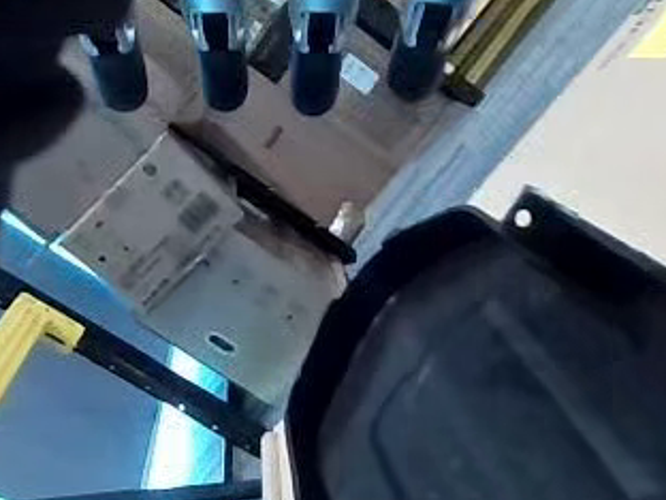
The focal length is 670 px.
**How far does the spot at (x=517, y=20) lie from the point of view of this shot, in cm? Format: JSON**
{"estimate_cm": 156.1}

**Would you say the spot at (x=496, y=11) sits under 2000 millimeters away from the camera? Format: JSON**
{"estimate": true}

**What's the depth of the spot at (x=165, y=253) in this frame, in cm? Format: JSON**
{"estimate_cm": 129.9}

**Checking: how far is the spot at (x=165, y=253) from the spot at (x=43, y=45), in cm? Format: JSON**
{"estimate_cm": 126.7}

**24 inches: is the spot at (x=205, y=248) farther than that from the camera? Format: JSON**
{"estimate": true}

